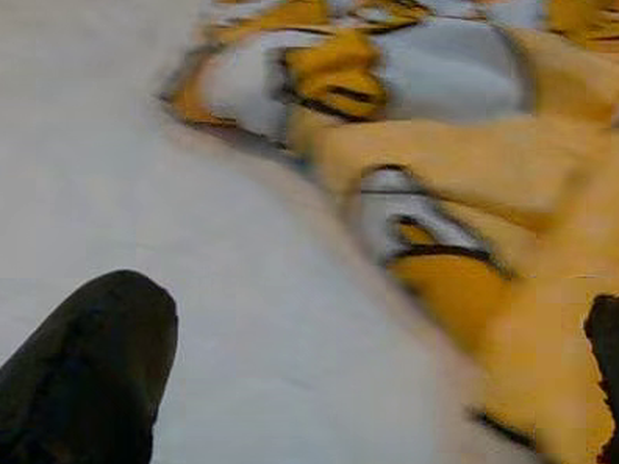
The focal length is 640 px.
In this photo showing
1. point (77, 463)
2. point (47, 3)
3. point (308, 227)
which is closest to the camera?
point (77, 463)

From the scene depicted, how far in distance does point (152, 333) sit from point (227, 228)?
0.941 feet

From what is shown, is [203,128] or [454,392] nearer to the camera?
[454,392]

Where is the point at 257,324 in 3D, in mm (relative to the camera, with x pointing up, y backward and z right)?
(-48, -326, -27)

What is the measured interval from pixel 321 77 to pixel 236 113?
7.5 cm

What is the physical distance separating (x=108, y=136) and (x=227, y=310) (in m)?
0.194

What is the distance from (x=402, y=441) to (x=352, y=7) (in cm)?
41.1

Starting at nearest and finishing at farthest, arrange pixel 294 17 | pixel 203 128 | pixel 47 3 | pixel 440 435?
pixel 440 435, pixel 203 128, pixel 294 17, pixel 47 3

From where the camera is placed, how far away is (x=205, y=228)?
0.379 metres

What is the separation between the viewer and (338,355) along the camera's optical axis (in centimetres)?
31.1

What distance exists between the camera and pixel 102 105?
0.493 metres

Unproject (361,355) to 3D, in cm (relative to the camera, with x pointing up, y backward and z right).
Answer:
(-6.1, -31.0, 2.6)

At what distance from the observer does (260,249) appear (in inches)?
14.31

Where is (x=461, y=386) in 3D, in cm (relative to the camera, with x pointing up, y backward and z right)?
(-7.2, -29.0, 7.0)

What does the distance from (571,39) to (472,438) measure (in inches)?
15.60

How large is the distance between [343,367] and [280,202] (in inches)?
4.92

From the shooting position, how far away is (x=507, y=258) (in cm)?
30.2

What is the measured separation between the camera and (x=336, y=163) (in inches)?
14.67

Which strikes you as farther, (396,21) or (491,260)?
(396,21)

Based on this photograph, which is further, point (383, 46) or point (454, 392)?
point (383, 46)

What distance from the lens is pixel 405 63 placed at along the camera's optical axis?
1.258 ft

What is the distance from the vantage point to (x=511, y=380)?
0.876 ft

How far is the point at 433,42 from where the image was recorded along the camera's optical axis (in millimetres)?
395
